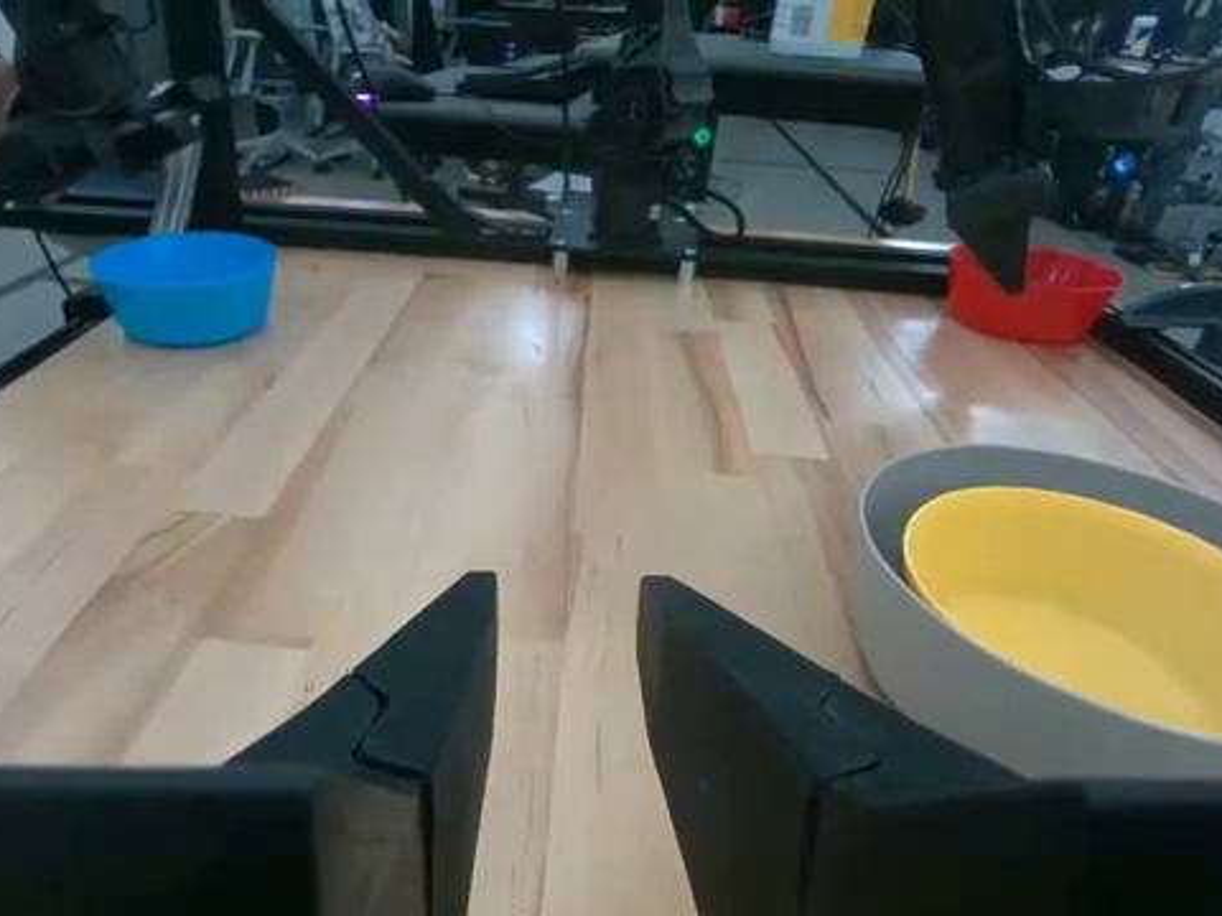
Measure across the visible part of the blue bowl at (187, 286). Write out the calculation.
Physical span ≈ 10.5 cm
Opposite edges: (98, 290), (271, 290)
Span in the image = 271 − 98 = 173 px
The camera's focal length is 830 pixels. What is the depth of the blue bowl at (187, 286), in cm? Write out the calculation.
Distance = focal length × physical span ÷ span in the image = 830 × 10.5 ÷ 173 = 50.4 cm
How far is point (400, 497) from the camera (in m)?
0.396
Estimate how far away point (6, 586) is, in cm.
32.9
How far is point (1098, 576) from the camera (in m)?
0.305
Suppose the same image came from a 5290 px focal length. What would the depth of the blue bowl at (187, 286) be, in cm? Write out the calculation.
Distance = focal length × physical span ÷ span in the image = 5290 × 10.5 ÷ 173 = 321.1 cm
